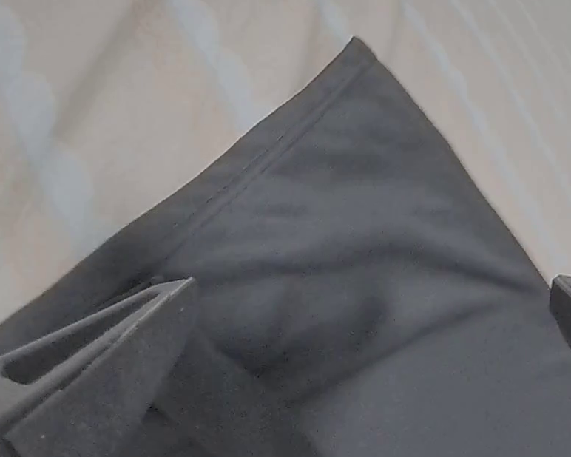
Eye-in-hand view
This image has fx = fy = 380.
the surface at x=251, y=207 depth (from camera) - 14.8 centimetres.
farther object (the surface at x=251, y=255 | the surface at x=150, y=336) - The surface at x=251, y=255.
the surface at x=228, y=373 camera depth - 13.2 centimetres.
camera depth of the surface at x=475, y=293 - 19.6 centimetres.
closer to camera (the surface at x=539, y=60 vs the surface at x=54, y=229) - The surface at x=54, y=229.
